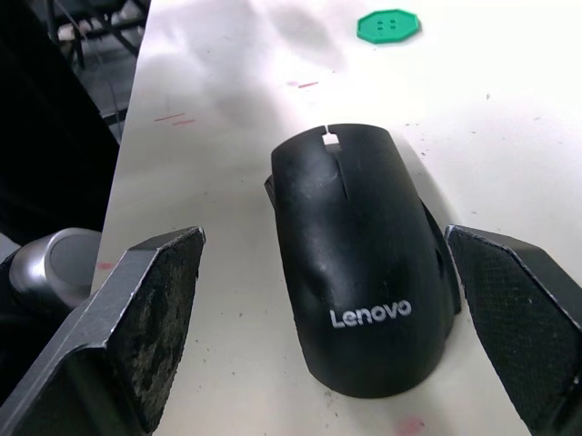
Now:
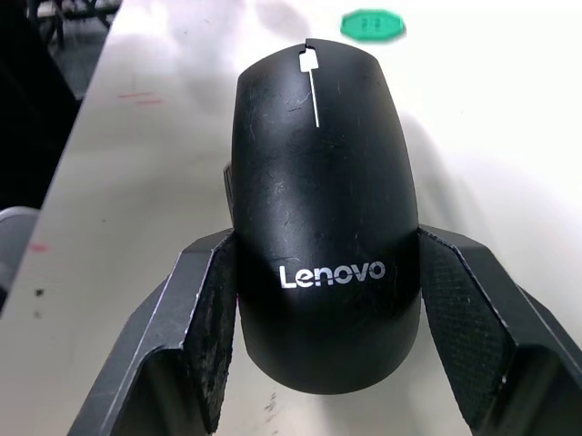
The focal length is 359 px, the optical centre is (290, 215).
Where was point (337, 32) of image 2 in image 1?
[355, 38]
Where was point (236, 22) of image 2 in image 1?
[255, 35]
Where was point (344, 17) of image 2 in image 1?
[359, 22]
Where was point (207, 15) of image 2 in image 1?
[227, 32]
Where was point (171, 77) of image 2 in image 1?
[201, 96]
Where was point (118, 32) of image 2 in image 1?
[145, 55]
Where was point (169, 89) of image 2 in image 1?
[200, 108]
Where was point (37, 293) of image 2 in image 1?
hidden
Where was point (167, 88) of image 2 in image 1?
[198, 107]
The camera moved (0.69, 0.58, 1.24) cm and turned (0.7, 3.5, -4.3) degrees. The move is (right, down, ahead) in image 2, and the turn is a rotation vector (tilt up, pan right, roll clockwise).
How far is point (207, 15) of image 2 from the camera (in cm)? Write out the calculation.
Same point in image 1: (227, 32)
Lens distortion: small
With the camera's turn undone = (227, 32) rotated by (-0.7, -3.5, 4.3) degrees = (219, 30)
Parallax in y = 30 - 15 = 15 px
Pixels from centre = 30 - 215 = -185 px
Depth = (focal length · move down - pixels from centre · move ahead) / parallax = (359 · 0.58 - (-185) · 1.24) / 15 = (208.22 - (-229.4)) / 15 = 437.62 / 15 = 29.2 cm
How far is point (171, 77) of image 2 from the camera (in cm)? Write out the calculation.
Same point in image 1: (201, 96)
Lens distortion: small
With the camera's turn undone = (201, 96) rotated by (-0.7, -3.5, 4.3) degrees = (187, 92)
Parallax in x = 187 - 171 = 16 px
Pixels from centre = 187 - 290 = -103 px
Depth = (focal length · move right - pixels from centre · move ahead) / parallax = (359 · 0.69 - (-103) · 1.24) / 16 = (247.71 - (-127.72)) / 16 = 375.43 / 16 = 23.5 cm
